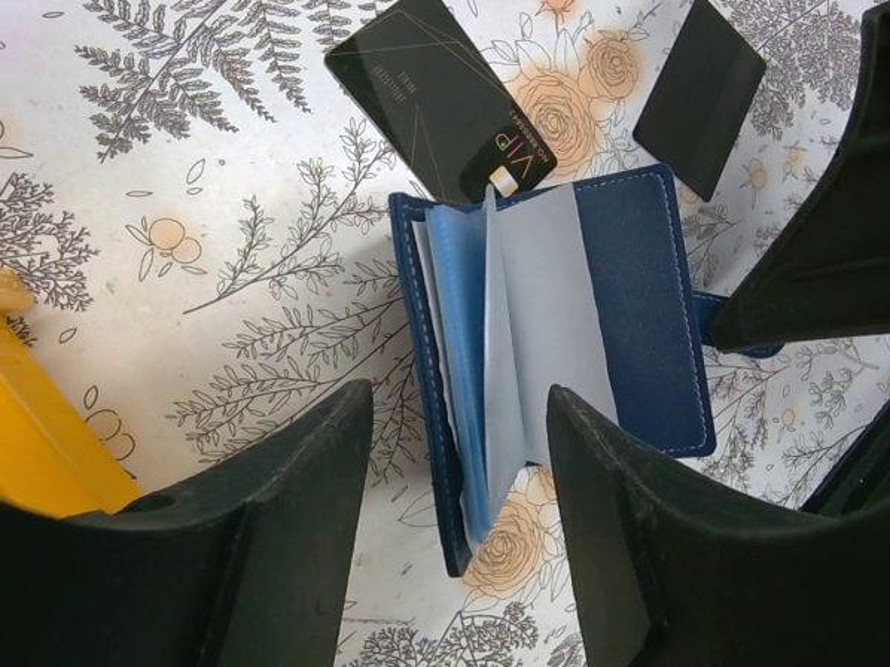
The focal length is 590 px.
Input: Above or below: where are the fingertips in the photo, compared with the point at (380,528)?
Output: In the photo, the fingertips are above the point at (380,528).
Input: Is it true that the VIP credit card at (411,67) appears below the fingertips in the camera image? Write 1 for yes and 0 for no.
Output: 0.
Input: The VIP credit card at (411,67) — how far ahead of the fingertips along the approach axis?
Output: Looks like 0.128 m.
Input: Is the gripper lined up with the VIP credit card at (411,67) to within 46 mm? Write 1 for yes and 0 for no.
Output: 1
